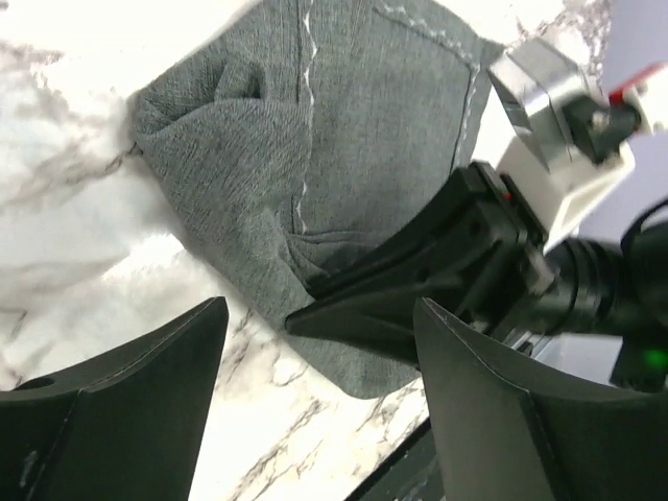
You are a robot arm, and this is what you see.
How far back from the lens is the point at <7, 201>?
About 13.9 centimeters.
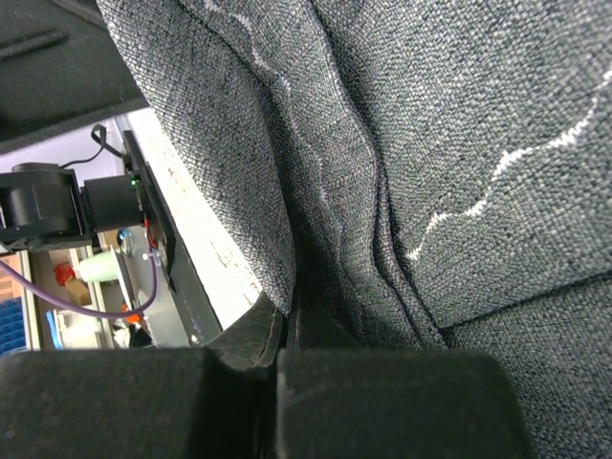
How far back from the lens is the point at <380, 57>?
About 8.8 centimeters.
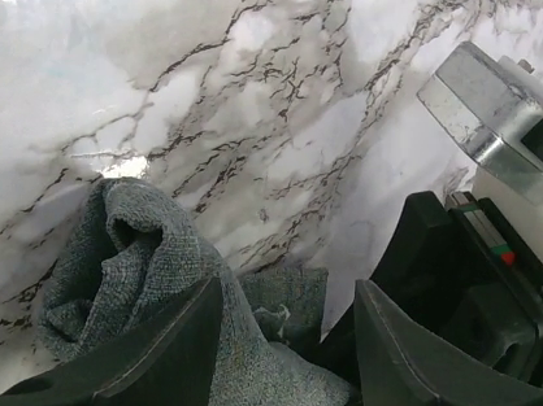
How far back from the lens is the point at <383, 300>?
About 12.0 centimeters.
